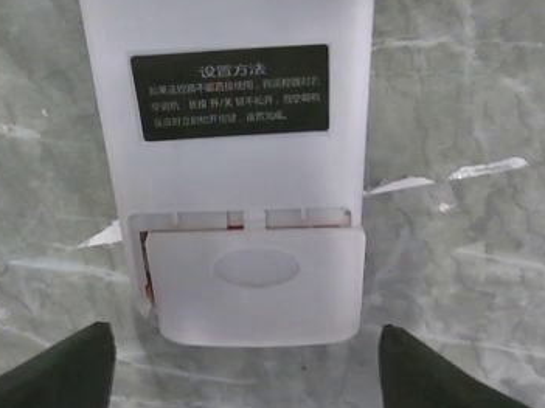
Prompt: How far from the remote seen at column 221, row 172 is the battery cover seen at column 252, row 281 (metres)? Return JSON.
Response: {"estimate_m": 0.027}

Prompt: How far from the spot at column 47, row 3 is the spot at column 22, row 183 (metres)? Return JSON.
Response: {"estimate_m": 0.043}

Prompt: How far from the spot at column 323, row 374 is the spot at column 120, row 360 (metres)? Return JSON.
Response: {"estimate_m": 0.060}

Prompt: How far from the spot at column 30, row 373 is the spot at column 480, row 112 (metres)? Return JSON.
Response: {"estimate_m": 0.110}

Prompt: More than 0.07 meters between the camera and the battery cover seen at column 252, row 281? Return JSON.
Response: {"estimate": true}

